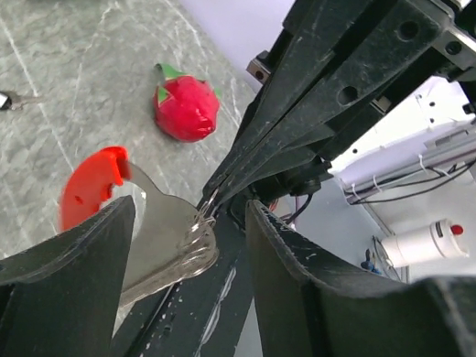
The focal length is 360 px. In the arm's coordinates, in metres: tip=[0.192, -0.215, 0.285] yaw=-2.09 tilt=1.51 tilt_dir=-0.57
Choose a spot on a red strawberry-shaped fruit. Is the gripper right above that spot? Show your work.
Red strawberry-shaped fruit: pixel (185, 107)
Where the gripper would land: (9, 314)
Gap right in the image ≈ 0.125 m
Gap up in the image ≈ 0.274 m
Image right, in the arm's axes = (cos(yaw), sin(yaw)) = (cos(-2.09), sin(-2.09)) = (-0.496, -0.868)
Image up, in the arm's axes = (-sin(yaw), cos(yaw)) = (0.868, -0.496)
Move = gap right × image right + gap up × image up = 0.125 × (-0.496, -0.868) + 0.274 × (0.868, -0.496) = (0.176, -0.244) m
Target = tip + move = (0.192, -0.215) + (0.176, -0.244) = (0.368, -0.459) m
Length of the move = √(0.176² + (-0.244)²) = 0.301 m
Lined up (within 0.02 m)? 0.301 ≥ 0.02, so no
